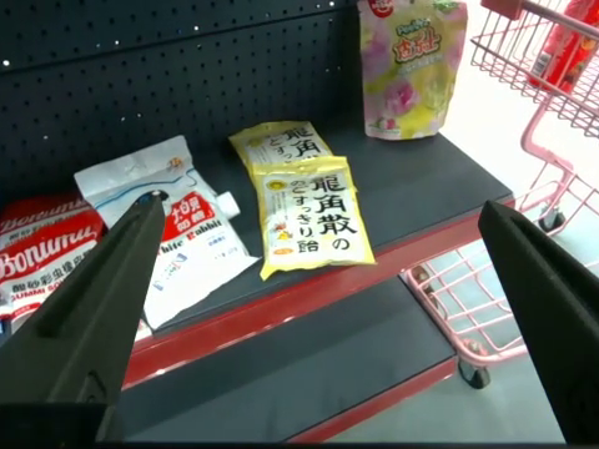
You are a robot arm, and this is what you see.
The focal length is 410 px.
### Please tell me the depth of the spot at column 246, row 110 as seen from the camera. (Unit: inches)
24.9

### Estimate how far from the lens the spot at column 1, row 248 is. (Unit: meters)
0.476

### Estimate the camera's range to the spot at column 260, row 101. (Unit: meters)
0.634

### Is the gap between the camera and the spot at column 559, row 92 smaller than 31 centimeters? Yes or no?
no

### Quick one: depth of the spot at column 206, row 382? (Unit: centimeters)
77.5

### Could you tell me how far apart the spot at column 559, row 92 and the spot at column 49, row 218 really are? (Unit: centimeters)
67.8

